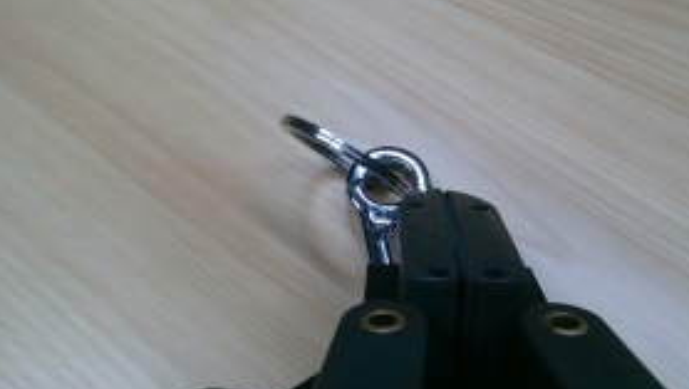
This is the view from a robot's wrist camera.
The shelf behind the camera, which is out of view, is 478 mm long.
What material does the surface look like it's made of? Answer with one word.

Wood

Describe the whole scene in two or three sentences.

The view looks down on a light surface with a diagonal wood grain. Black gripper jaws come in from the bottom edge, with a brass-coloured round fitting on each side. Beside their tips is a shiny silver loop with a metal ring threaded through it, and the rest of the surface in view is bare.

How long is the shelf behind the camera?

The shelf is 478 mm long.

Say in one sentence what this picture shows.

A black gripper is next to a shiny metal eyelet with a ring through it, above a pale wood-grain surface.

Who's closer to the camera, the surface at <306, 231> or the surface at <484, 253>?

surface at <484, 253>

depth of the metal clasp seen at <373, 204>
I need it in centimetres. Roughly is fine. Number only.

10

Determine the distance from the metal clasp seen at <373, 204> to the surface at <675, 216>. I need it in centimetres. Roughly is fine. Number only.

7

